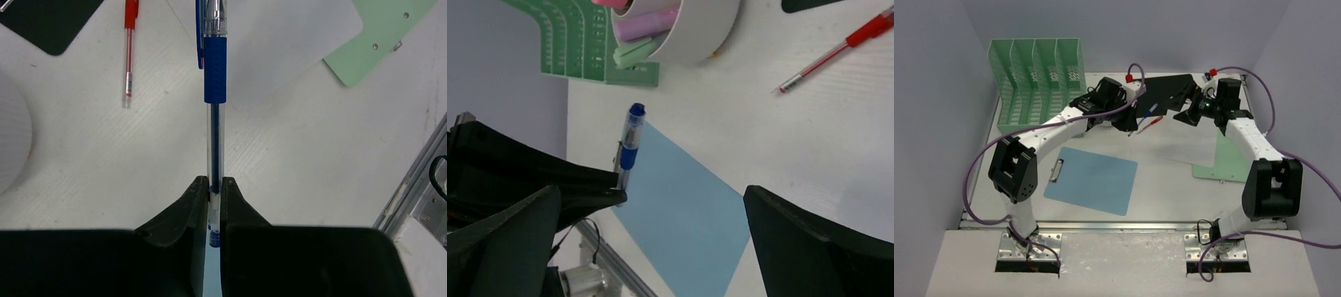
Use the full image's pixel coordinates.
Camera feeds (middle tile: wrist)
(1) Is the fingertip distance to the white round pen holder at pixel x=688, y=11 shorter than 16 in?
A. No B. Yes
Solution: B
